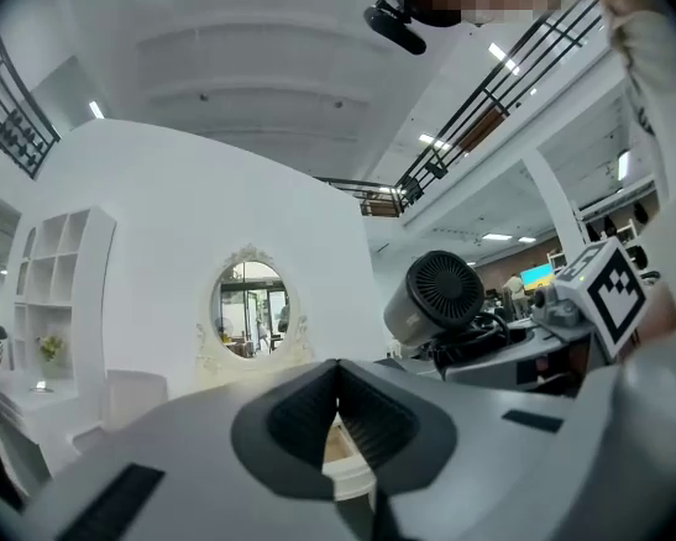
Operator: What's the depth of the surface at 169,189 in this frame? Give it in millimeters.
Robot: 962 millimeters.
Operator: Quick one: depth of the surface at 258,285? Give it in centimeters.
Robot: 103.1 centimeters.
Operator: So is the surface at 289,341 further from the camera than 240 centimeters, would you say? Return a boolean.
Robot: False
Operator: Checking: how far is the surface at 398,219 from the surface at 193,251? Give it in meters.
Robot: 3.386 meters.
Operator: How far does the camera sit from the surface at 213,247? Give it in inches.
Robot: 38.3 inches.
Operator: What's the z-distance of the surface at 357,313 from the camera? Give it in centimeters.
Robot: 115.9 centimeters.
